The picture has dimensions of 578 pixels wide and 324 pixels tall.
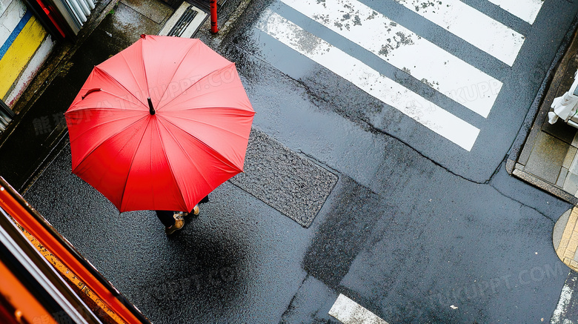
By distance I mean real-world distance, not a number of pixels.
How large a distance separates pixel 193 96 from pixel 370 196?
3336mm

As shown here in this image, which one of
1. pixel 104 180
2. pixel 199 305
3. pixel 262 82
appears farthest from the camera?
pixel 262 82

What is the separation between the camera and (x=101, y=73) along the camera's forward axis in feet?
15.2

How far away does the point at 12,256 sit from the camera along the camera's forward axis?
80.9 inches

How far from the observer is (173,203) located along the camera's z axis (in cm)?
440

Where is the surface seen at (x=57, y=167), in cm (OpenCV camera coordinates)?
(-354, 8, 639)

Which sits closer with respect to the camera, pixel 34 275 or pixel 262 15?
pixel 34 275

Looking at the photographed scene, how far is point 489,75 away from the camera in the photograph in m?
7.26

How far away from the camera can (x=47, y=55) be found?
7027mm

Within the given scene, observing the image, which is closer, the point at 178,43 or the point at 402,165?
the point at 178,43

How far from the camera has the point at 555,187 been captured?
21.9ft

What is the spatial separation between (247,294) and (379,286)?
6.31 feet

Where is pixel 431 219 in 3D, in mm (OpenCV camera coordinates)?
(2210, 884, 6477)

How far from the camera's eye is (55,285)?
2.42 m

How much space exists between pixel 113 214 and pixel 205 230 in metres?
1.38

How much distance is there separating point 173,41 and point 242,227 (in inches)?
112

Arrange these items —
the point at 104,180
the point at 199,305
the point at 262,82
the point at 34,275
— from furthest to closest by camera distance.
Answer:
1. the point at 262,82
2. the point at 199,305
3. the point at 104,180
4. the point at 34,275

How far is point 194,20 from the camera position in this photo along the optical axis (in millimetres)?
7398

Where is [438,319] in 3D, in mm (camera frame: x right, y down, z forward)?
(2156, 2279, 6035)

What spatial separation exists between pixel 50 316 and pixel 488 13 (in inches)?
320

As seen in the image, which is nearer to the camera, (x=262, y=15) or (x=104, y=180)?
(x=104, y=180)

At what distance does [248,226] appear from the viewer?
628 cm

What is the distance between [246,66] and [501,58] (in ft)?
14.7
